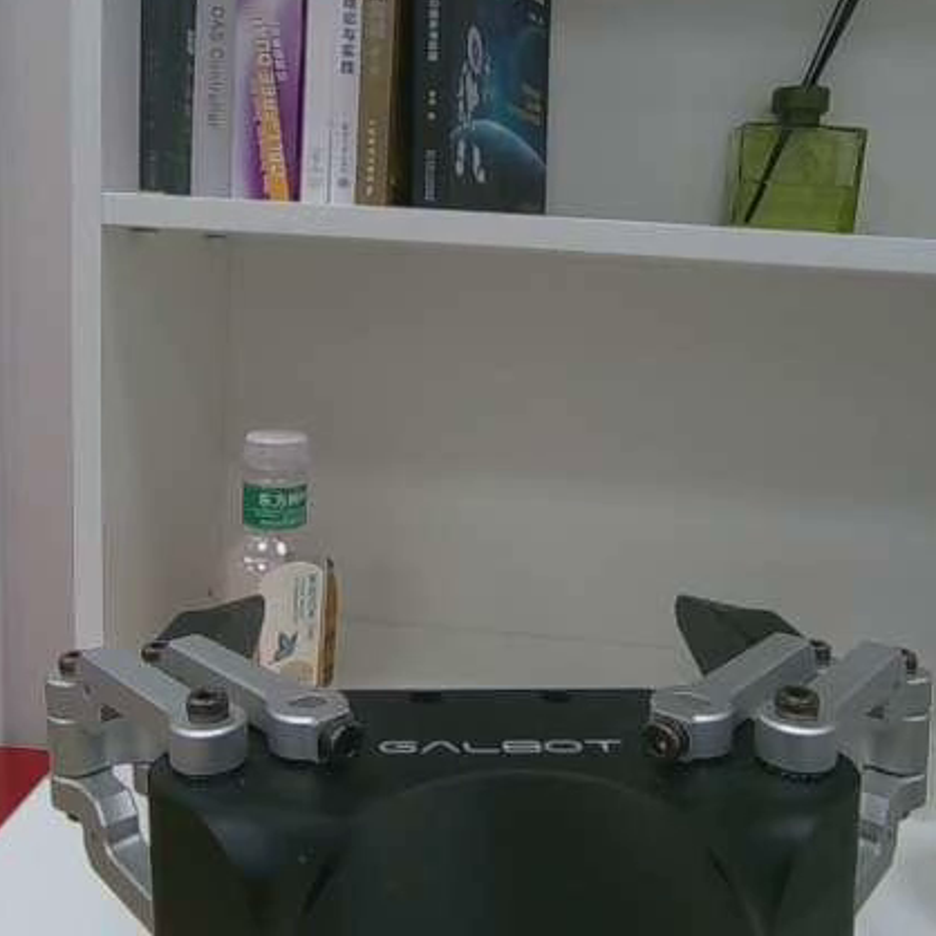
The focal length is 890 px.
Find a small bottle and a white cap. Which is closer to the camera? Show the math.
Small bottle: pixel (798, 164), depth ~ 62.7 cm
White cap: pixel (272, 448), depth ~ 52.4 cm
Comparison: 52.4 < 62.7
Closer to the camera: white cap
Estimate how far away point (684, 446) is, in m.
0.706
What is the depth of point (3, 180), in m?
0.727
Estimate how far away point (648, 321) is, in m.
0.693
